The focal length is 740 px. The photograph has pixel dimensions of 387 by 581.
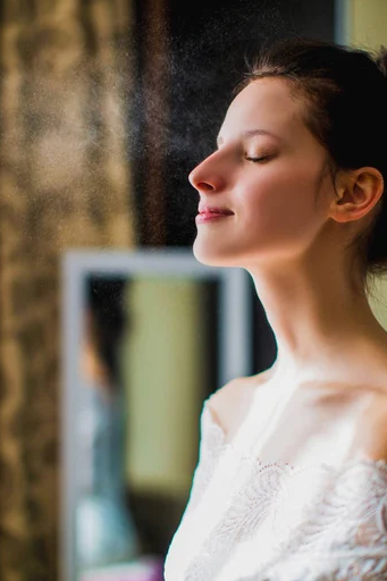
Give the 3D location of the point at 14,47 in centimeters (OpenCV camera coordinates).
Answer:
(-38, -51, 154)

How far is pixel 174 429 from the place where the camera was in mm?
1376

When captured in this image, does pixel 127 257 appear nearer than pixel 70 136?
No

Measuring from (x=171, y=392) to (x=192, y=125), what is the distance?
24.9 inches

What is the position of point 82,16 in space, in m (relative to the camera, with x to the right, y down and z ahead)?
(-0.23, -0.57, 1.52)

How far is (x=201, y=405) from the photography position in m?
1.33

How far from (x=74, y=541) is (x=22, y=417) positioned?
46cm

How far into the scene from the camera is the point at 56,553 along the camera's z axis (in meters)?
1.71

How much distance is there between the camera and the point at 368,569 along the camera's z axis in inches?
25.4

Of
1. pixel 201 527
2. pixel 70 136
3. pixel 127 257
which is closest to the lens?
pixel 201 527

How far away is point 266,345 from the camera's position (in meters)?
1.05

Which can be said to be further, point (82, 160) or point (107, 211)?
point (107, 211)

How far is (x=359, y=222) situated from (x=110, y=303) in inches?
20.8

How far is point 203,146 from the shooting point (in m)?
0.87

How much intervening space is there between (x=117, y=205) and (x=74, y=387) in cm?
49

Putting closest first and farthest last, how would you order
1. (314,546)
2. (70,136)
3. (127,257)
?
(314,546)
(70,136)
(127,257)

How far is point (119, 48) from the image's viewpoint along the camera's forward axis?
3.43ft

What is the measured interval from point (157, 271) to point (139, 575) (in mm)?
560

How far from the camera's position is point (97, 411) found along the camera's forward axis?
1.50 metres

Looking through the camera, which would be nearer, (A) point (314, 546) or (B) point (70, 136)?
(A) point (314, 546)

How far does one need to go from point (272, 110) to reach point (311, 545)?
0.42 meters

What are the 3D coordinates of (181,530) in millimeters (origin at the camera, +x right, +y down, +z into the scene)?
(-15, 280, 871)

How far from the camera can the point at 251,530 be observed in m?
0.75
